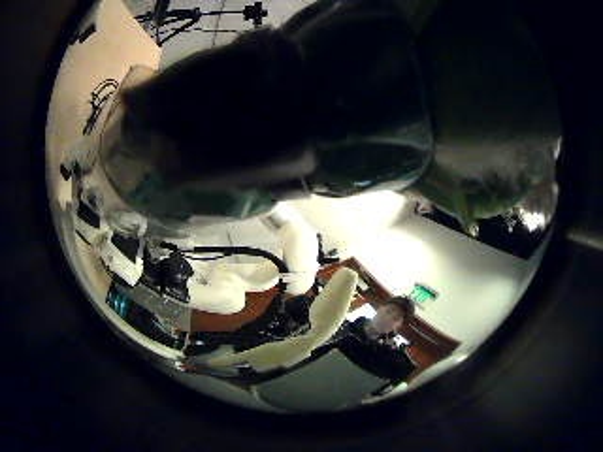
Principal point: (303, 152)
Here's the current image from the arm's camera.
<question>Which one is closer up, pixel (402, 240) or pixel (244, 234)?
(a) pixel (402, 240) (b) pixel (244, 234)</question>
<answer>b</answer>
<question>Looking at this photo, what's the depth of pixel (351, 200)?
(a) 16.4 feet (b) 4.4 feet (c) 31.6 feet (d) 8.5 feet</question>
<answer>b</answer>
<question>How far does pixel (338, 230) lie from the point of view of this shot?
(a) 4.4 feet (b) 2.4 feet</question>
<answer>a</answer>
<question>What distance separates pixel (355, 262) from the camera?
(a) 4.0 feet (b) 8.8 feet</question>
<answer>a</answer>
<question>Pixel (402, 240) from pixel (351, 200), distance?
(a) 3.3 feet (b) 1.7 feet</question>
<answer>a</answer>
